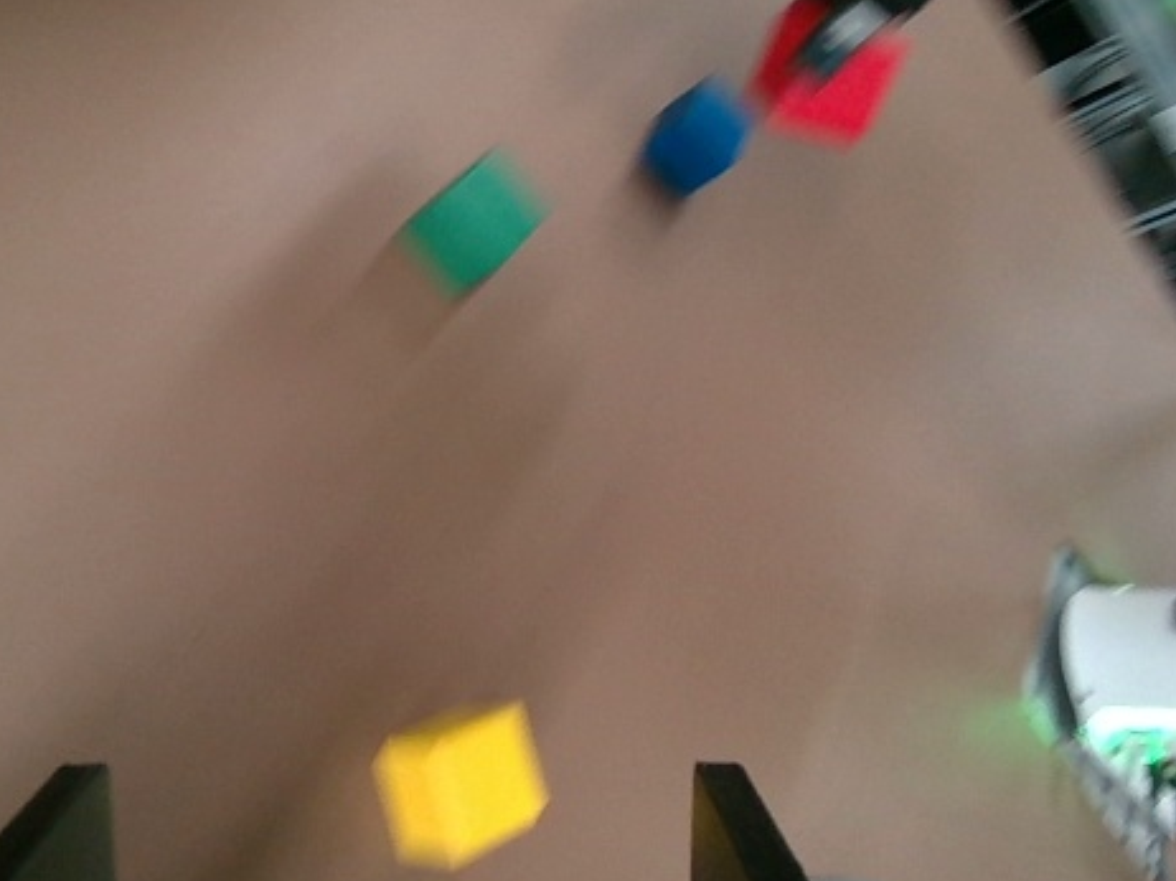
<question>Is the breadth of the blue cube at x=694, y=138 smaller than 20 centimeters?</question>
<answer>yes</answer>
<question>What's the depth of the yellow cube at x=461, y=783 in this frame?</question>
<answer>42.2 centimeters</answer>
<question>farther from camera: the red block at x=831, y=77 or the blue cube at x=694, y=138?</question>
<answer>the blue cube</answer>
